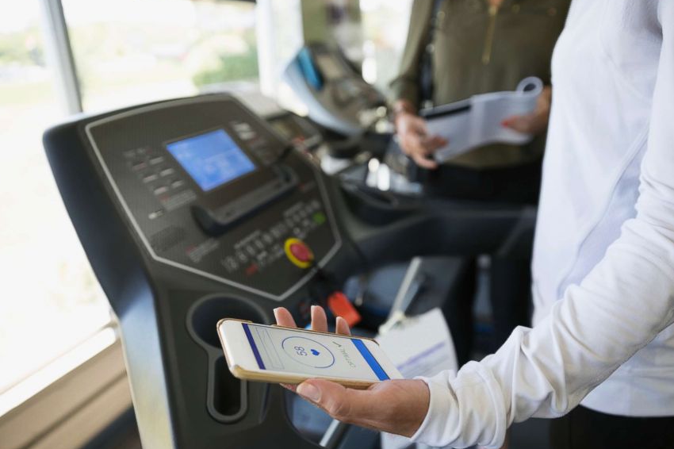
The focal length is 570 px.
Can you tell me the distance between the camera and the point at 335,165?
253 centimetres

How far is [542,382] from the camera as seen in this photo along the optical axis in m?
0.53

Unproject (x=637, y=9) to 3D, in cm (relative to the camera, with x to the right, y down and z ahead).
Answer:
(30, -21, 56)

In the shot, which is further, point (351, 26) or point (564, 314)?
point (351, 26)

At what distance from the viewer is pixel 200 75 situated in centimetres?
263

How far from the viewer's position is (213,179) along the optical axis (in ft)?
3.22

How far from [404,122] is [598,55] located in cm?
83

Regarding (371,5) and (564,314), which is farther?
(371,5)

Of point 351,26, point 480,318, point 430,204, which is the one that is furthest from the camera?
point 351,26

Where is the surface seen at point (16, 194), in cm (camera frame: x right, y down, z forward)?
(-89, -8, 161)

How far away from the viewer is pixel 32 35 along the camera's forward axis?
59.0 inches

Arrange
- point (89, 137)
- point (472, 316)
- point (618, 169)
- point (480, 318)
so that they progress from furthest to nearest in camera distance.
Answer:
point (480, 318) → point (472, 316) → point (89, 137) → point (618, 169)

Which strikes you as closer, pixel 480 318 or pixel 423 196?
pixel 423 196

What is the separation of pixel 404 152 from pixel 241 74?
1615 millimetres

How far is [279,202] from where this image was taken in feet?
3.47

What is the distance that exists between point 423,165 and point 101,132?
79cm

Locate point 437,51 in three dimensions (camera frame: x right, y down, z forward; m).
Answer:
(0.27, -0.46, 1.50)

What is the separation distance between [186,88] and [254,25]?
691 mm

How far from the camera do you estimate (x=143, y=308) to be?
0.77 m

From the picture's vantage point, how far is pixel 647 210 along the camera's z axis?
53cm

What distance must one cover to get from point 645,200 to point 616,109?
0.47 feet

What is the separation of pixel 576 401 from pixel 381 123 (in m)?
2.36

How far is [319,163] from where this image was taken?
1244 mm
